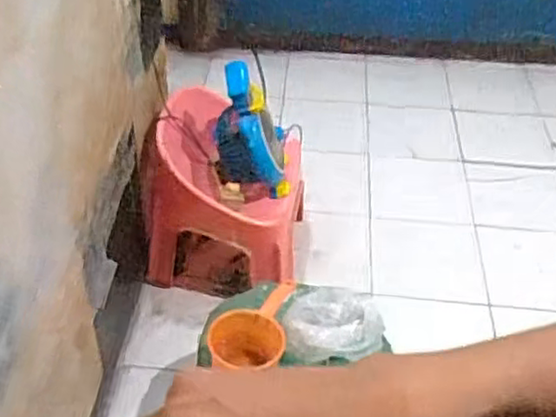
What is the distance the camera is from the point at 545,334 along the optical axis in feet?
1.155

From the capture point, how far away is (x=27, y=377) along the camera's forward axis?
1015mm

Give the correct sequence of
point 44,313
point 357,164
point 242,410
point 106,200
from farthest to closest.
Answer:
point 357,164 > point 106,200 > point 44,313 > point 242,410

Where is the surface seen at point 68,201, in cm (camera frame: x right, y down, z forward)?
(-35.4, -1.1, 113.5)

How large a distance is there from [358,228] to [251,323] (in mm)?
681

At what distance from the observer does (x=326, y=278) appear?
174.8 centimetres

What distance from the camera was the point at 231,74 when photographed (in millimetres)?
1427

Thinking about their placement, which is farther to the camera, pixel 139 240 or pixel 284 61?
pixel 284 61

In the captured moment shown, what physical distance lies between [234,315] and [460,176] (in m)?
1.063

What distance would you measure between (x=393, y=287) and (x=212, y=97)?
66.2 cm

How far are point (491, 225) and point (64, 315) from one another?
1.225 meters

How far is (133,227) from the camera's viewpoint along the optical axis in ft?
4.942

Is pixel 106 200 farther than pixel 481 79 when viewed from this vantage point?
No

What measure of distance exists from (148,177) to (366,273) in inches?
25.34

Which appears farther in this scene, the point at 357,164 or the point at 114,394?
the point at 357,164

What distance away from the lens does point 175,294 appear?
163.8 cm

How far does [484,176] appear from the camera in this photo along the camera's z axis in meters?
2.060

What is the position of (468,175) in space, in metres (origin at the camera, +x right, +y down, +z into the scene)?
(0.555, -0.098, 2.061)

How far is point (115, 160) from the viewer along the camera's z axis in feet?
4.354

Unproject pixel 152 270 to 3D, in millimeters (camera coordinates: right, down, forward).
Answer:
(-292, 145, 1582)

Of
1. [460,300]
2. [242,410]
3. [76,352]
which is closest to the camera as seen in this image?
[242,410]

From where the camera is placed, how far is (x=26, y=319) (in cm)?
98.5

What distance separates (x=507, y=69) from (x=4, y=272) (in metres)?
1.903
